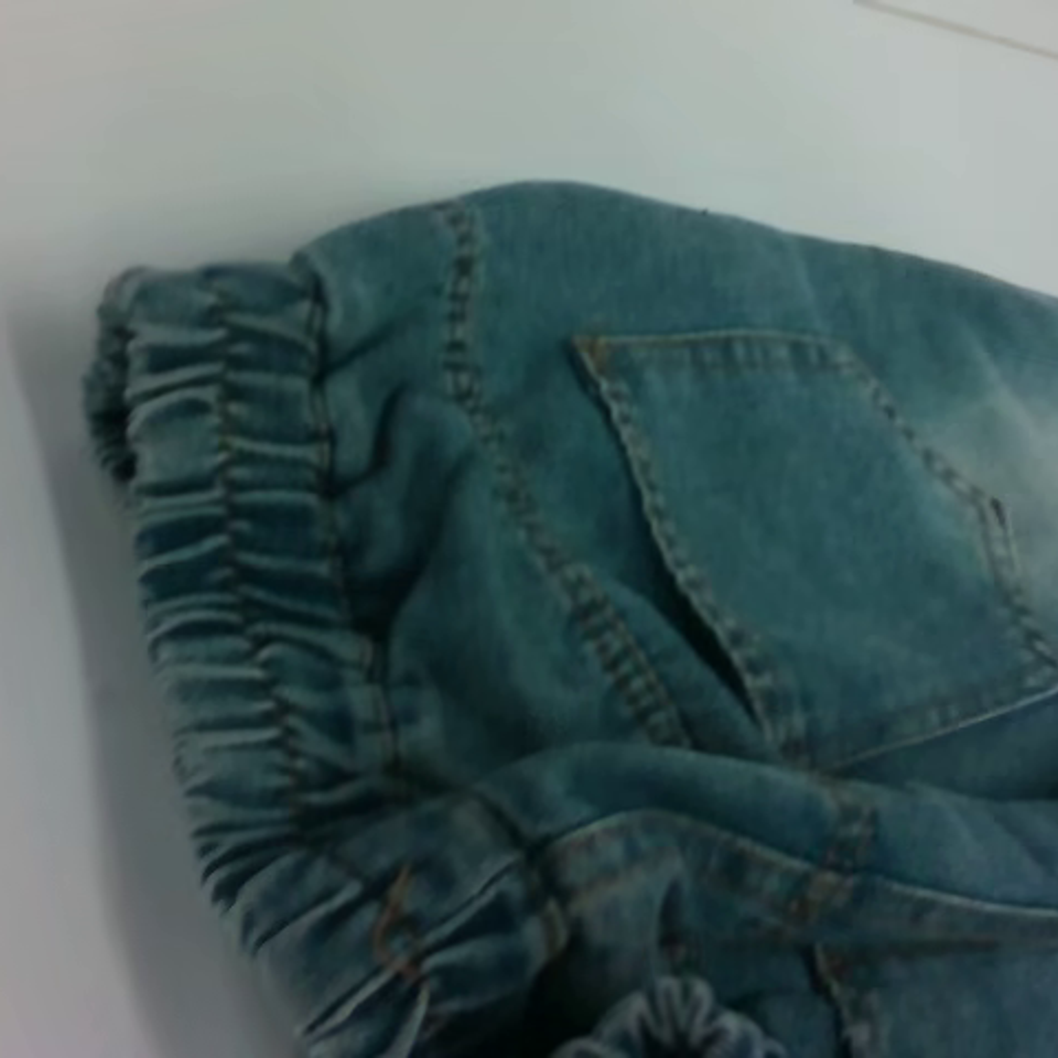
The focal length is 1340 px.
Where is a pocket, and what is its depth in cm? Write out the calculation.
Pixel: (843, 563)
Edge pixels: (751, 334), (916, 741)
Size in pixels = √((916 - 751)² + (741 - 334)²) = 439 px
True size ≈ 11.5 cm
Distance = focal length × true size / size in pixels = 1340 × 11.5 / 439 = 35.1 cm
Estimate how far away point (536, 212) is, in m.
0.320
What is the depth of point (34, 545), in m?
0.232
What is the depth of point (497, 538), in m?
0.269
